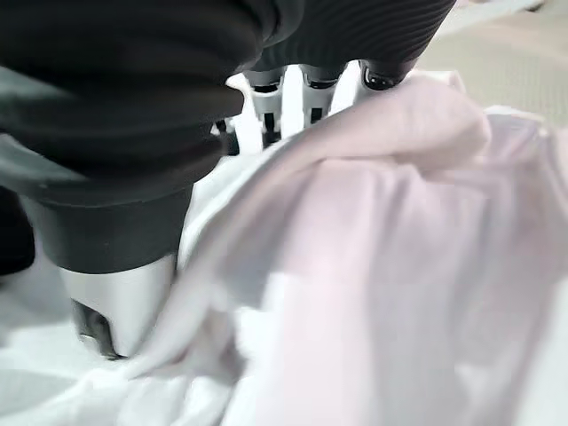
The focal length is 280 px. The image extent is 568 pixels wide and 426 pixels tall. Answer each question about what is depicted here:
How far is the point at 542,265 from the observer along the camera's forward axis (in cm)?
8.6

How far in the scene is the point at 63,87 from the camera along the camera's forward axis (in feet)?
0.121

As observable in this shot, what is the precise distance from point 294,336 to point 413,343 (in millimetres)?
35

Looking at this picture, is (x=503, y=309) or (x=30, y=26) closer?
(x=30, y=26)

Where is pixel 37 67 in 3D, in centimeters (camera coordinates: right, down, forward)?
(-3.1, -2.1, 3.6)

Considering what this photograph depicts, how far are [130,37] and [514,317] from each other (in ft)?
0.368

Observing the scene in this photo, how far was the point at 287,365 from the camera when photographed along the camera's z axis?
2.78 inches

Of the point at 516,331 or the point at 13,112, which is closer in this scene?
the point at 13,112

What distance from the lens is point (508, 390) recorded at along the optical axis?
7.4 cm

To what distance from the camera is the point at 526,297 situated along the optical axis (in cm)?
8.4

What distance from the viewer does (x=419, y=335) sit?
0.266 ft

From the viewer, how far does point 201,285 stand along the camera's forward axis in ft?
0.258

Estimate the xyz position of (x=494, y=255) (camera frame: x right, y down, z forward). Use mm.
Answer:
(71, 9, 90)

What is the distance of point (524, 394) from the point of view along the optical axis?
73 mm

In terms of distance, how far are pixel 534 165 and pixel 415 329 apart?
0.074 meters

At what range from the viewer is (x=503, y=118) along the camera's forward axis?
0.356 ft

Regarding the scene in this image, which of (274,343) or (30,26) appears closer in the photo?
(30,26)

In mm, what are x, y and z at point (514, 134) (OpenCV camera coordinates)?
(91, -35, 105)

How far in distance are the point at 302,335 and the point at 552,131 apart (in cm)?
11.7
